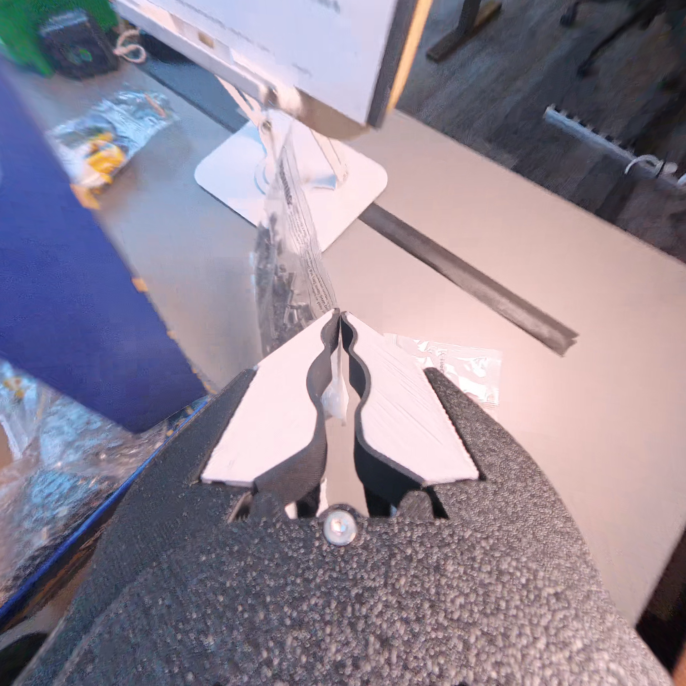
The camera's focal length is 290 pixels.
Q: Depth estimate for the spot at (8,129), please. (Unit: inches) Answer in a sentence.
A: The camera's distance to the spot at (8,129) comes out to 2.9 in.
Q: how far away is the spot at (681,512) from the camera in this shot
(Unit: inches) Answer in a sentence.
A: From where the picture was taken, the spot at (681,512) is about 9.6 in away.
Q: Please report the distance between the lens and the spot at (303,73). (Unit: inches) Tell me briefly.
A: The depth of the spot at (303,73) is 7.2 in.
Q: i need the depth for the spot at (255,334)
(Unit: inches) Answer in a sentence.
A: The camera's distance to the spot at (255,334) comes out to 12.5 in.
